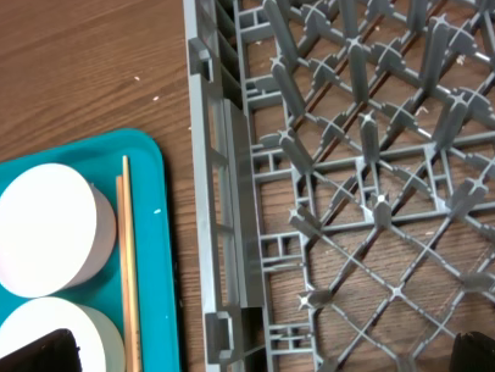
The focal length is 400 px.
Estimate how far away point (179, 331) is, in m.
0.337
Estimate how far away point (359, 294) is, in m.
0.303
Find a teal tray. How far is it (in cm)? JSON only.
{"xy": [92, 155], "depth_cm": 40.6}
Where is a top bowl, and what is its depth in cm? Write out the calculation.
Location: (51, 228)
Edge pixels: (0, 282), (94, 188)
Span in the image = sqrt((94 - 0)^2 + (282 - 188)^2) = 133 px
Real span: about 12.2 cm
Depth = focal length * real span / span in the image = 400 * 12.2 / 133 = 36.7 cm
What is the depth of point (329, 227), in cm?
31.1
